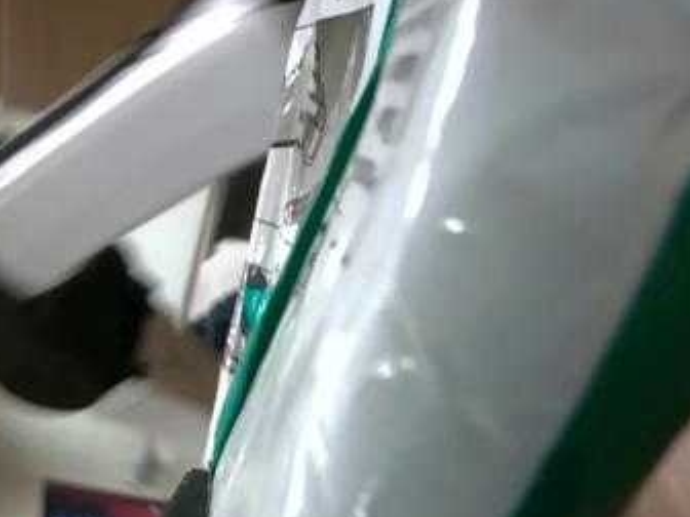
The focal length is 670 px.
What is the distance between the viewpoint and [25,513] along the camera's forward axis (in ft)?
10.909

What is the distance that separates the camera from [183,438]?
1.221 ft

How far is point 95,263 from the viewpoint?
33.1cm

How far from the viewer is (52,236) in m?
0.271

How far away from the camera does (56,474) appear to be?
10.562 feet

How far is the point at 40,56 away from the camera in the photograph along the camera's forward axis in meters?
0.857

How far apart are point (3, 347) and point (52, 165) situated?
0.105m

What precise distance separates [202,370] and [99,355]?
72mm

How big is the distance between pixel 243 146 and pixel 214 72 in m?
0.031

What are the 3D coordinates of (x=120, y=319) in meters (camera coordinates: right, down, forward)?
(-0.119, 0.032, 0.340)

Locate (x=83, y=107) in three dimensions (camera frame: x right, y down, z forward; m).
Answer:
(-0.102, -0.059, 0.248)

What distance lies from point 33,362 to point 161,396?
7.2 centimetres

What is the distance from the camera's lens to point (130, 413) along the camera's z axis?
1.147 feet

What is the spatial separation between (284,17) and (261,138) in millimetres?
47

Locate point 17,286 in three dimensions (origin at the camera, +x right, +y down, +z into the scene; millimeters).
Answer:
(-147, 13, 281)

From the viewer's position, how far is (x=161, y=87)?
0.762 feet

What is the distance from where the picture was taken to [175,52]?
0.229 m

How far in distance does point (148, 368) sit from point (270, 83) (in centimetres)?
18.5
